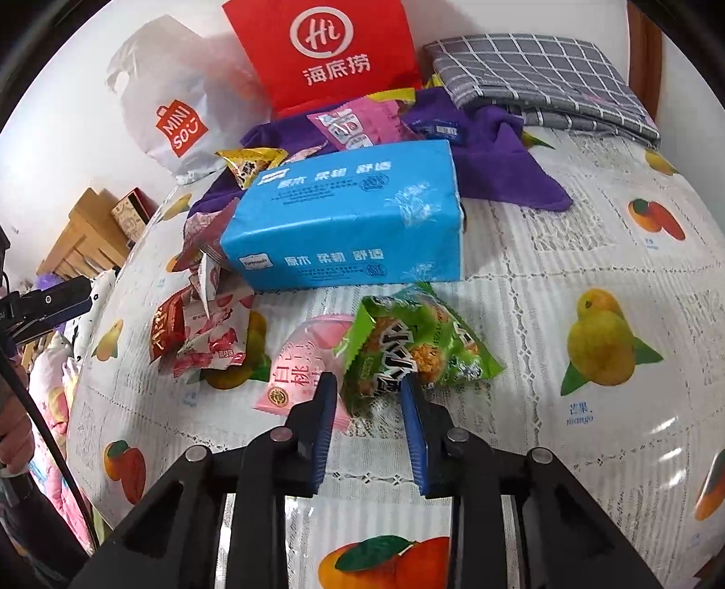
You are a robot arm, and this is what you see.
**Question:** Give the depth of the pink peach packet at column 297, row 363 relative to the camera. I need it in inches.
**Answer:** 5

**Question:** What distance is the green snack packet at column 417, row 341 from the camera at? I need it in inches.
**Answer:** 5

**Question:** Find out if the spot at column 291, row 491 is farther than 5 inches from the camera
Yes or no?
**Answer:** No.

